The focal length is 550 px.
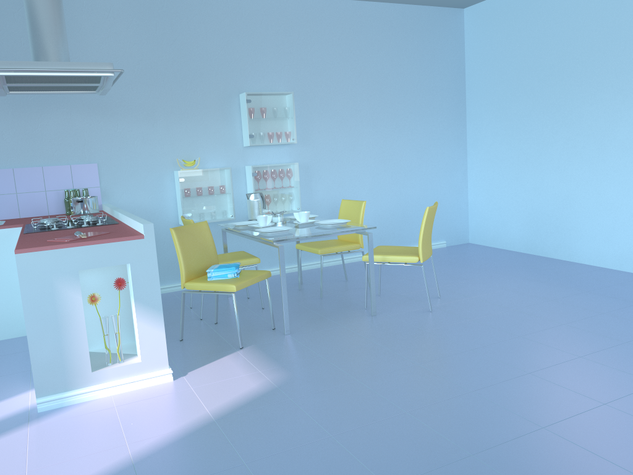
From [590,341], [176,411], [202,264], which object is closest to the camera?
[176,411]

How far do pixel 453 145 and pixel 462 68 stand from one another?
0.81 metres

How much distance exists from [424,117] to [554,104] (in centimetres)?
130

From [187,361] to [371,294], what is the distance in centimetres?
126

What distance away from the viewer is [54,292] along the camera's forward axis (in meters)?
2.48

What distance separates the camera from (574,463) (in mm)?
1840

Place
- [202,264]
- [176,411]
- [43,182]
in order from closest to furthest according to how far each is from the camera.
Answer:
1. [176,411]
2. [202,264]
3. [43,182]

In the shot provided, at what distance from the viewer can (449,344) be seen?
9.90 feet

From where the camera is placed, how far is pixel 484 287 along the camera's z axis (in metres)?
4.17

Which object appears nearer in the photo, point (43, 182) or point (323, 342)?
point (323, 342)

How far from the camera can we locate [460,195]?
6.02 m

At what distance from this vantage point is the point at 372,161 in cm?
546

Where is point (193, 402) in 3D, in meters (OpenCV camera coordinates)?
(-0.56, 0.75, 2.49)

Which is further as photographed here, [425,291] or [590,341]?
[425,291]

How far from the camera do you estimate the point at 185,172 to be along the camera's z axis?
4.49 m

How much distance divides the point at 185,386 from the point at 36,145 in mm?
2509

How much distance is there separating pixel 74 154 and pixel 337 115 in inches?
92.9

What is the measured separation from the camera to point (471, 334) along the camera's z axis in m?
3.16

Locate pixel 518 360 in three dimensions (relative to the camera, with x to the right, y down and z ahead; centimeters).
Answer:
(101, 61, 274)

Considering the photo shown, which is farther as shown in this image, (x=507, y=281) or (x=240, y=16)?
(x=240, y=16)

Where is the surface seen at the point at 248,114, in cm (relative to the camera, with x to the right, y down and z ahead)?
(-58, -105, 468)

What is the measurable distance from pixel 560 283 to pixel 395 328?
1.60 metres

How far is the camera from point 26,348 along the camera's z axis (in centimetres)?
342
